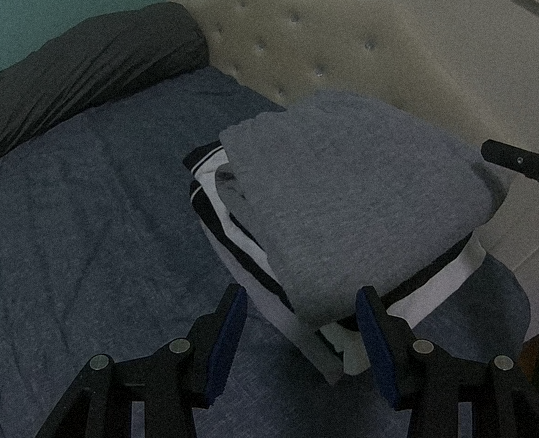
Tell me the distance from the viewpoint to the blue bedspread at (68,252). I'd say 15.7 inches.
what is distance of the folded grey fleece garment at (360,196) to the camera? It's about 7.8 inches away.
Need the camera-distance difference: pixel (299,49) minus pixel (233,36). Roughly -5.0 inches.
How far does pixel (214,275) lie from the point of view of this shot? The depth is 16.1 inches.
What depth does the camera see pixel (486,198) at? Somewhere near 7.6 inches.
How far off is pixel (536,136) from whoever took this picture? Estimated at 11.3 inches.
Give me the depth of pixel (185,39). Pixel (185,39) sits about 28.0 inches away.
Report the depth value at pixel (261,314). Maybe 14.6 inches.
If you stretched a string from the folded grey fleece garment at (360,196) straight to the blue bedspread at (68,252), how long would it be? Approximately 18.4 inches.
